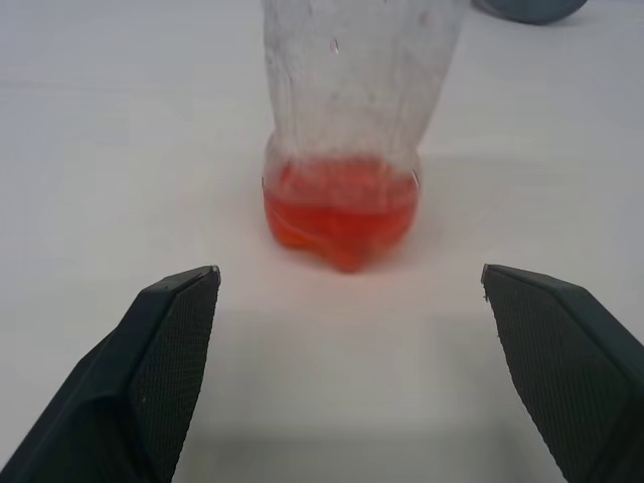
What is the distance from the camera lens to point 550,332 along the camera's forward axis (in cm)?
7.4

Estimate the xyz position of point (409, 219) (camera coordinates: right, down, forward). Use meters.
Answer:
(0.032, -0.008, 0.144)

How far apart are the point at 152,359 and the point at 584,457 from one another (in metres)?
0.074

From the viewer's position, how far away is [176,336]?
0.242 ft

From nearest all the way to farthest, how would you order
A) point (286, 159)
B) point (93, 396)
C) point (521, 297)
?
point (93, 396)
point (521, 297)
point (286, 159)

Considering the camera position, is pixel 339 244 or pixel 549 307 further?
pixel 339 244

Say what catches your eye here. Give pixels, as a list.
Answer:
- little drink (341, 209)

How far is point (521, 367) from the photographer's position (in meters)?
0.083

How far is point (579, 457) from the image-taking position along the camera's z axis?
0.067 metres

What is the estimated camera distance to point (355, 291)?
147mm

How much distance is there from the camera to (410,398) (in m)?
0.113

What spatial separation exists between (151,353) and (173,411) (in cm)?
1.5

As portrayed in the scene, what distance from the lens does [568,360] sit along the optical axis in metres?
0.069

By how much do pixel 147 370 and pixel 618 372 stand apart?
0.073 meters

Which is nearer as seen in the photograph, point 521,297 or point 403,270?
point 521,297

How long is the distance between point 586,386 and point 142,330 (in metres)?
0.074

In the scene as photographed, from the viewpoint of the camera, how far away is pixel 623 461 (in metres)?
0.060

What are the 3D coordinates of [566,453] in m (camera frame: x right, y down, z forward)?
(0.043, 0.037, 0.069)
